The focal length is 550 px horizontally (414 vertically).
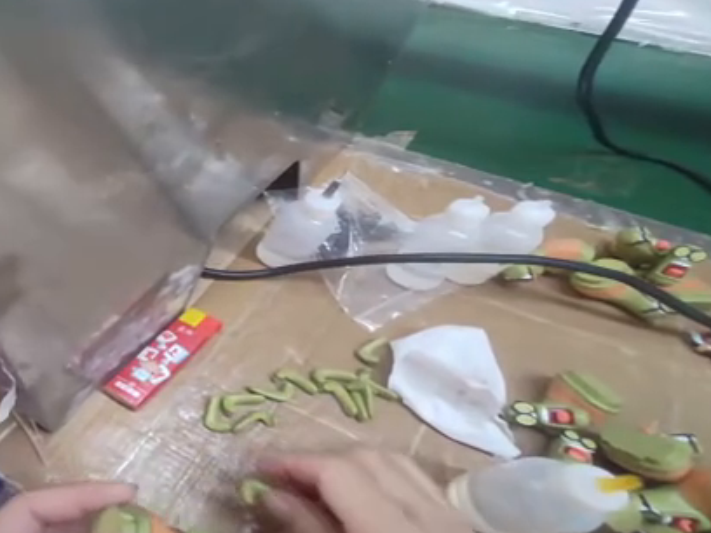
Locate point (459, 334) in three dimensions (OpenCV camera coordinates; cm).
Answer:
(5.6, 5.3, 39.3)

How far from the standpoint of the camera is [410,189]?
1.596 ft

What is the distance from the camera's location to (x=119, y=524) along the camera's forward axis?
0.618 ft

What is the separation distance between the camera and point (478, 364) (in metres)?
0.38

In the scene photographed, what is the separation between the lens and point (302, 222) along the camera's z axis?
0.35 metres

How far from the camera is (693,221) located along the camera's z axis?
0.56 meters

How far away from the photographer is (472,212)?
0.36m

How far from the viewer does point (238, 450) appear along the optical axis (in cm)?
30.1

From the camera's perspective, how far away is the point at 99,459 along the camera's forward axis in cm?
27.0

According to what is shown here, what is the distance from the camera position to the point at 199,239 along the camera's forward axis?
29.5cm
